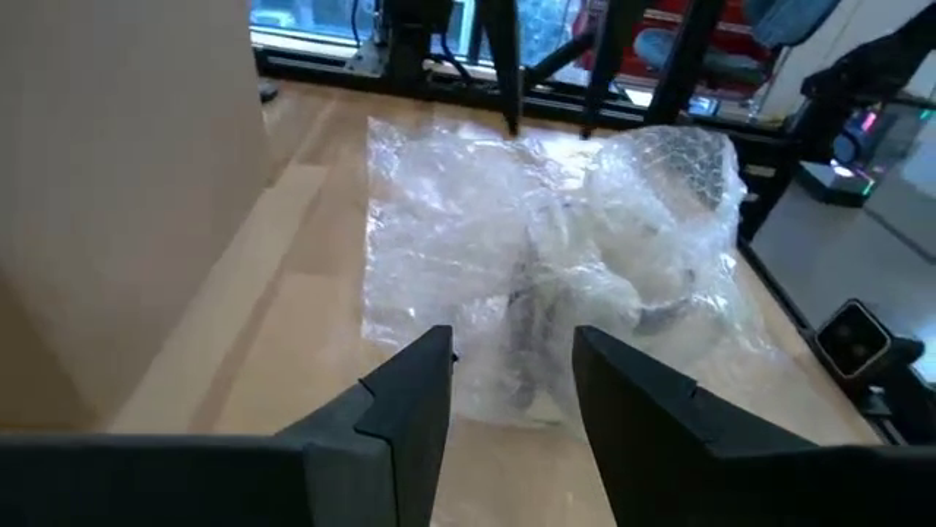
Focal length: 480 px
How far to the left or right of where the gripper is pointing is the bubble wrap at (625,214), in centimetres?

6.7 cm to the right

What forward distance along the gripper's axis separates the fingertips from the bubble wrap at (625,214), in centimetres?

Approximately 14.0 cm

